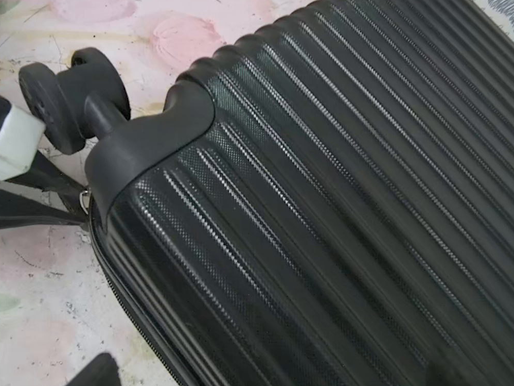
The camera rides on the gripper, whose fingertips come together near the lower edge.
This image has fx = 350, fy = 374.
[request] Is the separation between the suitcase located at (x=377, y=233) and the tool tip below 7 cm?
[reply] No.
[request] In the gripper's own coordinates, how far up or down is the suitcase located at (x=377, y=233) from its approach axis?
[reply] 2.3 cm down.
